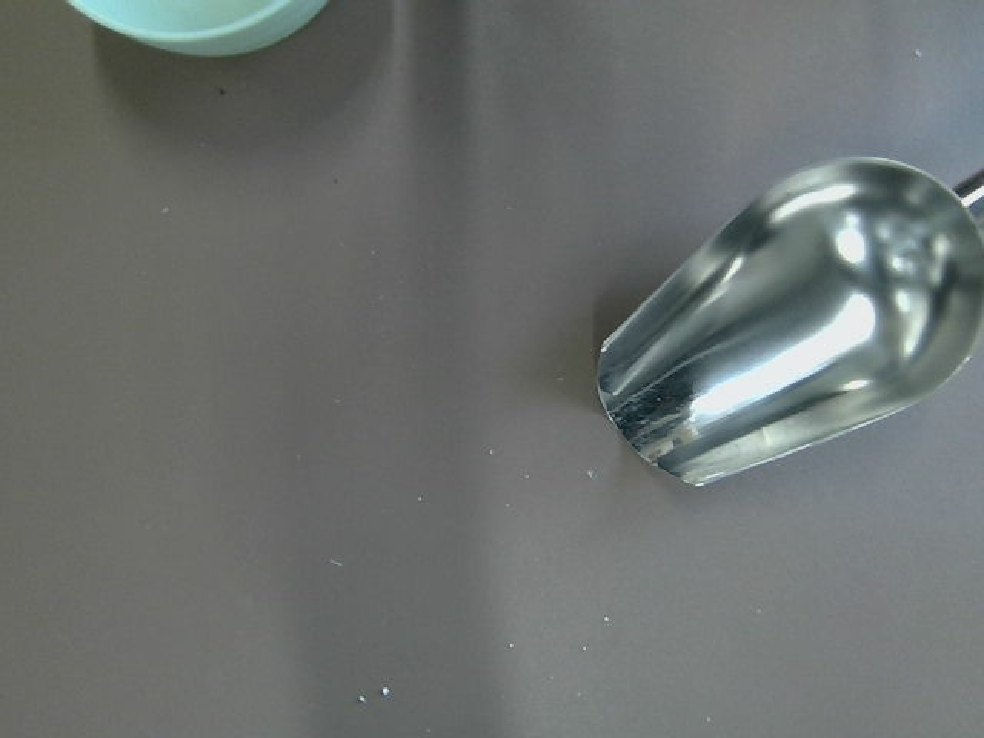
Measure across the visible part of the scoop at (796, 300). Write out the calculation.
Physical span ≈ 9.6 cm
Edges: (757, 197), (847, 431)
Span in pixels = √((847 - 757)² + (431 - 197)²) = 251 px
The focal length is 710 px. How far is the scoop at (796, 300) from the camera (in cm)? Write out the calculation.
Distance = focal length × physical span / span in pixels = 710 × 9.6 / 251 = 27.2 cm
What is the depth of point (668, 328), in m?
0.283
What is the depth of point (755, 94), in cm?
30.1
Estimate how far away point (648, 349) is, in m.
0.287
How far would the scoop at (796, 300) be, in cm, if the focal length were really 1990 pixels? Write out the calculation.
Distance = focal length × physical span / span in pixels = 1990 × 9.6 / 251 = 76.1 cm
